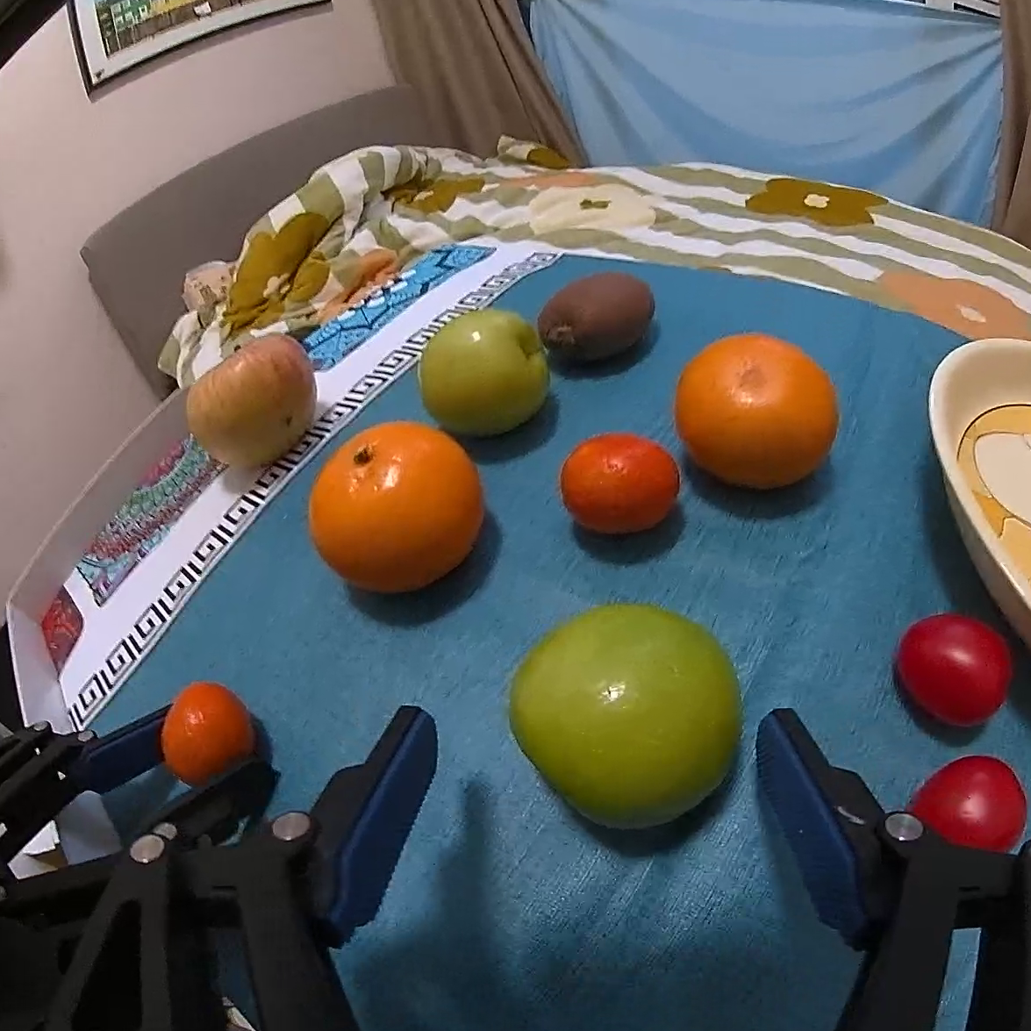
[request] Determine the bigger item in real life: the green apple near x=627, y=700 or the red tomato near x=954, y=661.
Options: the red tomato | the green apple
[reply] the green apple
[request] In the camera image, is the green apple up or down from the orange near x=755, y=404?
Options: down | up
[reply] down
[request] To get the green apple over to the red tomato near x=954, y=661, would it have to go right or left in the image?
Options: left | right
[reply] right
[request] Which horizontal direction does the orange near x=755, y=404 take toward the red tomato near x=954, y=661 in this image, right or left?
Options: right | left
[reply] right
[request] Suppose the green apple doesn't move. Would the orange near x=755, y=404 have to travel farther from the camera or closer to the camera to reach it?
Options: farther | closer
[reply] closer
[request] For the orange near x=755, y=404 to reach the red tomato near x=954, y=661, which vertical direction in the image does it need to move?
Options: down | up
[reply] down
